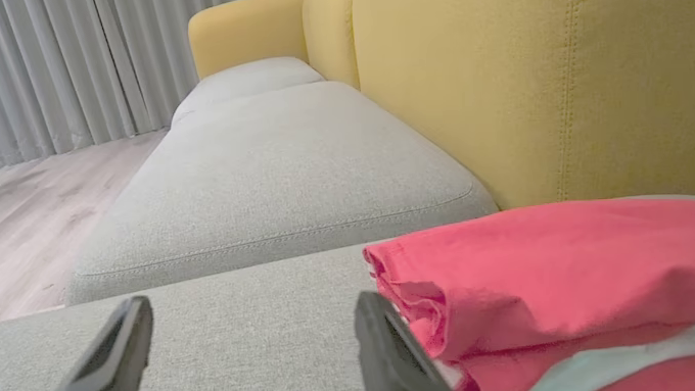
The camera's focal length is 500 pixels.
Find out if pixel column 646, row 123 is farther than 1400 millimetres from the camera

No.

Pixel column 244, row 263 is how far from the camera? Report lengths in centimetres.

58.1

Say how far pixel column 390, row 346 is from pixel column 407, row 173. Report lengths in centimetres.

58.5

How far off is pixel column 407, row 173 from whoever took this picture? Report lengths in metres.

0.671

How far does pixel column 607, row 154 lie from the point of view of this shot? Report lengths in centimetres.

57.7

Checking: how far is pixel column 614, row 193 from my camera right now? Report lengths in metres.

0.588

